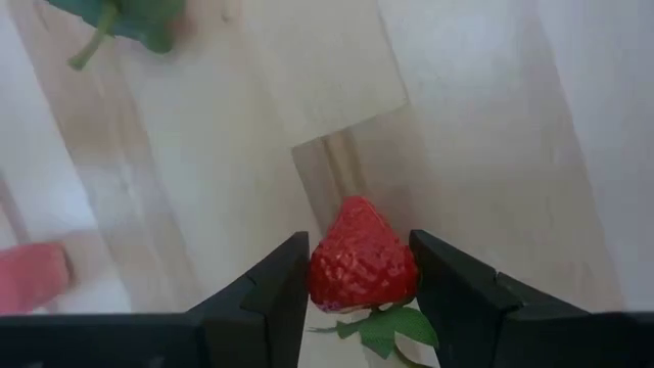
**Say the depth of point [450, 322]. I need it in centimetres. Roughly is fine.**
8 cm

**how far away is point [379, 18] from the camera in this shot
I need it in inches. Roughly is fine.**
4 in

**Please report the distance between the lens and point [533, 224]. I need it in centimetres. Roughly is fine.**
12 cm

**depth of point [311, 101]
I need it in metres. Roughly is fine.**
0.12 m

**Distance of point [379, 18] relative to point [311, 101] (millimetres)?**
36 mm

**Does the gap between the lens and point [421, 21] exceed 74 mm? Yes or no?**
yes

